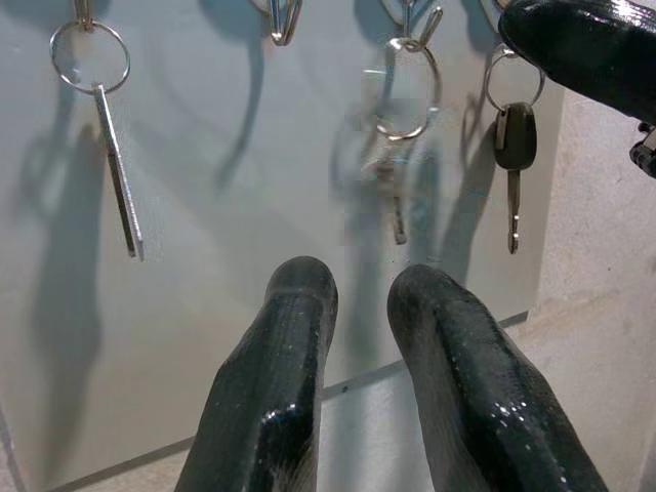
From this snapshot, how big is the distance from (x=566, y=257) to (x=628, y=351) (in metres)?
0.17

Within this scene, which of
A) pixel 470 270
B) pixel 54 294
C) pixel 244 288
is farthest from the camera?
pixel 470 270

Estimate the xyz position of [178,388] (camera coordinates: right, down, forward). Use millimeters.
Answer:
(-65, 60, 170)

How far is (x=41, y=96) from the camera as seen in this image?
0.12 m

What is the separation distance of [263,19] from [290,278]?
10.9 cm

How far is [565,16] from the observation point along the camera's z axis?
14.0cm

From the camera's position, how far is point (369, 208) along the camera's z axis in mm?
192

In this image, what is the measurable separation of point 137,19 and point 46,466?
0.16 metres

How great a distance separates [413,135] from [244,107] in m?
0.08

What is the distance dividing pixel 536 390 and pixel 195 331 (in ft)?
0.45

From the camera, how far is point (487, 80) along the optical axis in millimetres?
204

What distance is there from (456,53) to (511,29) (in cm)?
3.9

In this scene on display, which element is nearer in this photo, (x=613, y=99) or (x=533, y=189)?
(x=613, y=99)

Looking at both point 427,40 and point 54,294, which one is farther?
point 427,40

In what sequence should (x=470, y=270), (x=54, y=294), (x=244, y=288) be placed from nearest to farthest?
(x=54, y=294) → (x=244, y=288) → (x=470, y=270)

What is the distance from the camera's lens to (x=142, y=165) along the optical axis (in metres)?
0.14

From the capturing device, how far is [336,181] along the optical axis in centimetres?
18.0

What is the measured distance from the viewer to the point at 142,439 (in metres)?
0.17

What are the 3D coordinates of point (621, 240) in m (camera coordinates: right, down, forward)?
(0.224, -0.004, 0.324)

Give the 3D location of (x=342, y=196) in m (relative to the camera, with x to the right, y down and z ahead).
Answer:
(0.003, -0.022, 0.183)

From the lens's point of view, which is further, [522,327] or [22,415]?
[522,327]

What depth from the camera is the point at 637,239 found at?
336 mm

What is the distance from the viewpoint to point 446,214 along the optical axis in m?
0.22
